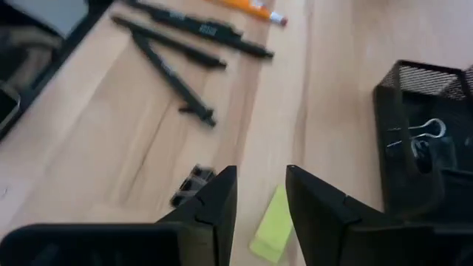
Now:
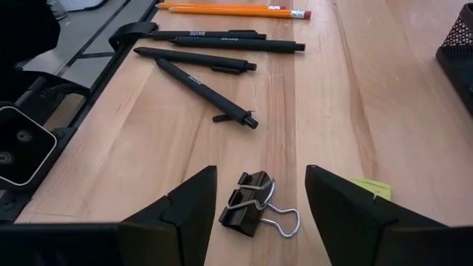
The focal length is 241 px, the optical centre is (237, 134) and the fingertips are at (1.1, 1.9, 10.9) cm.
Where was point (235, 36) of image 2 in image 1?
[213, 26]
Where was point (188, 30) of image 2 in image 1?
[169, 11]
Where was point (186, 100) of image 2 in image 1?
[156, 83]
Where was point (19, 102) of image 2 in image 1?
out of view
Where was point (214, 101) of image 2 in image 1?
[182, 93]
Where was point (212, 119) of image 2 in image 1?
[177, 109]
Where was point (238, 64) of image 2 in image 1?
[210, 60]
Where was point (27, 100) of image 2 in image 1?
out of view
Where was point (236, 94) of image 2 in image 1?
[204, 88]
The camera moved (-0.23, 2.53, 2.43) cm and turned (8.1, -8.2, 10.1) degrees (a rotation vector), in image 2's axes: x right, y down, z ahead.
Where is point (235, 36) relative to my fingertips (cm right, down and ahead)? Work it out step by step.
Same point in image 1: (213, 26)
Lens distortion: small
Without the rotation = (213, 26) rotated by (-8.1, 8.2, -10.1) degrees = (233, 68)
Shift in y = 68 - 36 = 32 px
Pixels from centre = 68 - 134 = -66 px
Depth = (focal length · move down - pixels from centre · move ahead) / shift = (241 · 2.53 - (-66) · 2.43) / 32 = (609.73 - (-160.38)) / 32 = 770.11 / 32 = 24.1 cm
Right of the camera = (x - centre x) · depth / focal length = (235 - 237) · 24.1 / 241 = -0.2 cm
Down from the camera = (y - centre y) · depth / focal length = (36 - 134) · 24.1 / 241 = -9.8 cm
From the fingertips = (right, down, depth) - fingertips = (-0.2, -9.8, 24.1) - (1.1, 1.9, 10.9) = (-1.3, -11.7, 13.2) cm
Is that point where the fingertips would close? no
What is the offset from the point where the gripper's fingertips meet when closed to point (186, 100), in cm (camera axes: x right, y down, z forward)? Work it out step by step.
Same point in image 1: (156, 83)
Lens distortion: small
Without the rotation = (156, 83) rotated by (-8.1, 8.2, -10.1) degrees = (189, 130)
Shift in y = 130 - 100 = 30 px
Pixels from centre = 130 - 134 = -4 px
Depth = (focal length · move down - pixels from centre · move ahead) / shift = (241 · 2.53 - (-4) · 2.43) / 30 = (609.73 - (-9.72)) / 30 = 619.45 / 30 = 20.6 cm
Right of the camera = (x - centre x) · depth / focal length = (186 - 237) · 20.6 / 241 = -4.4 cm
Down from the camera = (y - centre y) · depth / focal length = (100 - 134) · 20.6 / 241 = -2.9 cm
From the fingertips = (right, down, depth) - fingertips = (-4.4, -2.9, 20.6) - (1.1, 1.9, 10.9) = (-5.5, -4.8, 9.7) cm
Is that point where the fingertips would close? no
